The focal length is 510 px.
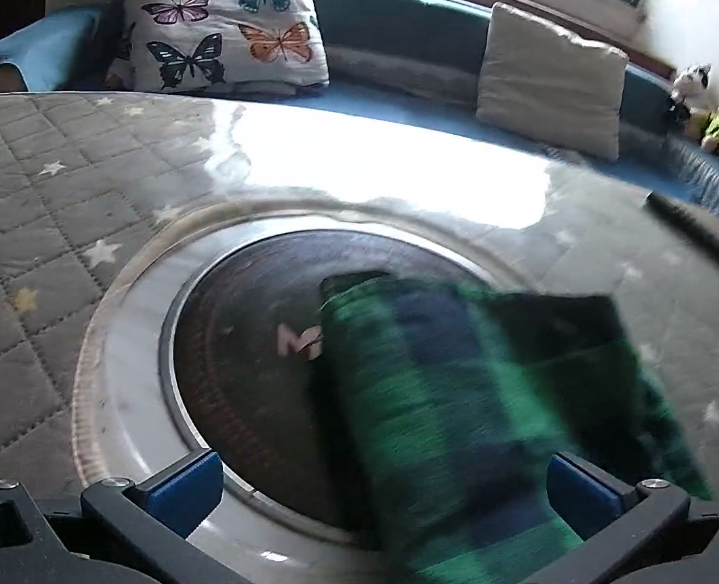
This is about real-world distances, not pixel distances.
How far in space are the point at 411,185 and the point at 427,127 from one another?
1.152m

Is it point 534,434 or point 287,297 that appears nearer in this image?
point 534,434

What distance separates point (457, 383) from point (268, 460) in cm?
9.2

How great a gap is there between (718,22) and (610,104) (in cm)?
87.6

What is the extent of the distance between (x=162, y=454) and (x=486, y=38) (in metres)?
1.791

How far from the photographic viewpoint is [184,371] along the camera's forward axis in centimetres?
24.5

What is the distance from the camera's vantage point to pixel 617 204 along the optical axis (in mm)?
541

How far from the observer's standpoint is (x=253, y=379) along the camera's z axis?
0.251m

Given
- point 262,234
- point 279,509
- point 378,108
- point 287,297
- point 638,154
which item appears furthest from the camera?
point 638,154

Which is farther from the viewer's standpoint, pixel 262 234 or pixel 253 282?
pixel 262 234

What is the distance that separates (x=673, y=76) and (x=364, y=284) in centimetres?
251.8

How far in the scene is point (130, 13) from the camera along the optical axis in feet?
4.259

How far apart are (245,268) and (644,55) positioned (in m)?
2.440

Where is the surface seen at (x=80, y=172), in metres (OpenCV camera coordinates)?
(-0.227, -0.101, 0.359)

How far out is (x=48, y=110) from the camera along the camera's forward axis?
0.441 m

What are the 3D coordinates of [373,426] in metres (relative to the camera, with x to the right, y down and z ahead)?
(0.006, 0.054, 0.198)

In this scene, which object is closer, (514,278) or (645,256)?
(514,278)

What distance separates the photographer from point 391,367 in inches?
8.25

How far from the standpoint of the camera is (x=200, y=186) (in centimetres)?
37.3

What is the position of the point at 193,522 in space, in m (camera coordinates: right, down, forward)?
(-0.044, 0.059, 0.116)

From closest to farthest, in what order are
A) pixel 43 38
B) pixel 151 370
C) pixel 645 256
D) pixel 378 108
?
1. pixel 151 370
2. pixel 645 256
3. pixel 43 38
4. pixel 378 108

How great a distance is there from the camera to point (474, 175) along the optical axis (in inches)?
19.34

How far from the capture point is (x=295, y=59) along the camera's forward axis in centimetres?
140.5
